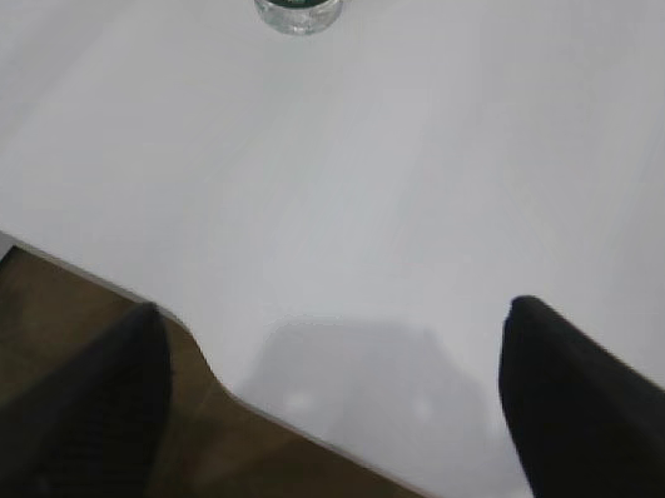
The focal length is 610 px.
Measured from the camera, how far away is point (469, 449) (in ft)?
0.886

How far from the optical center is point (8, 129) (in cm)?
34.1

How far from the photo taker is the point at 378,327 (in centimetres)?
29.3

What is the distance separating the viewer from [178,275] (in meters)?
0.304

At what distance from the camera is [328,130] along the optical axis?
342mm

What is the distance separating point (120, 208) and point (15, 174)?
0.200 feet

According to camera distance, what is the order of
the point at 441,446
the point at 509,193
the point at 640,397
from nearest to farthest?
the point at 640,397
the point at 441,446
the point at 509,193

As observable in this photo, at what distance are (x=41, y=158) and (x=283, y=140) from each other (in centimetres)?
12.9

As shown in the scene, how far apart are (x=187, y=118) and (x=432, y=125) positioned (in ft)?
0.455

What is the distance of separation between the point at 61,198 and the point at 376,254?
16.6cm

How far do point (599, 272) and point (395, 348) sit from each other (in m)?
0.110

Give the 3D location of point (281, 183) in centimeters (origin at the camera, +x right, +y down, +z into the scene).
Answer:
(-2.7, -3.5, 32.8)

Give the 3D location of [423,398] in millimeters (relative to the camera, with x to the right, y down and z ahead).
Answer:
(41, 67, 280)

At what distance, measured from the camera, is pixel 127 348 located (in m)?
0.100

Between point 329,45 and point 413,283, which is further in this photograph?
point 329,45

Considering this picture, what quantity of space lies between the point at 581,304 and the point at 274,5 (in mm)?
237

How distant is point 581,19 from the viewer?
379 mm

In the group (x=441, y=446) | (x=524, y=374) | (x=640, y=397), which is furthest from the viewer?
(x=441, y=446)

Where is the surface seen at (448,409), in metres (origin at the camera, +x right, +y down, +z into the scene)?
(0.052, 0.072, 0.277)

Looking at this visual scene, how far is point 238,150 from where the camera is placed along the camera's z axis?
13.26 inches

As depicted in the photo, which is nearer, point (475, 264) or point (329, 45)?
point (475, 264)

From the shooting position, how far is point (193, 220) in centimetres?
31.8
